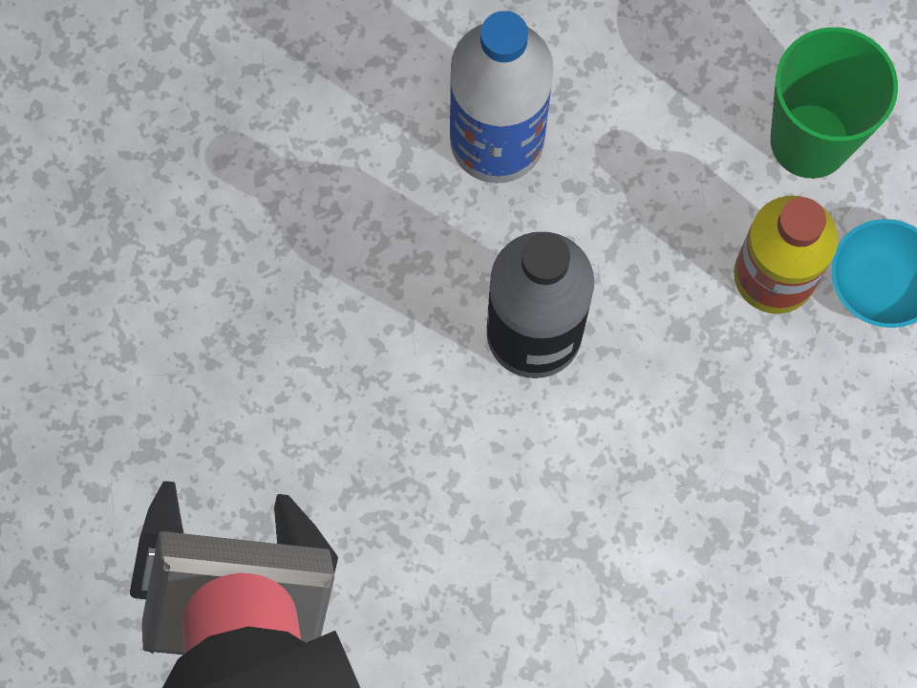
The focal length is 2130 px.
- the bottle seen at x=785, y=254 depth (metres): 1.41
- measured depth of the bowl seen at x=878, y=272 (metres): 1.50
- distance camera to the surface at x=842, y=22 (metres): 1.56
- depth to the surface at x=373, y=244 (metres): 1.51
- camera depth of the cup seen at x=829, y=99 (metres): 1.52
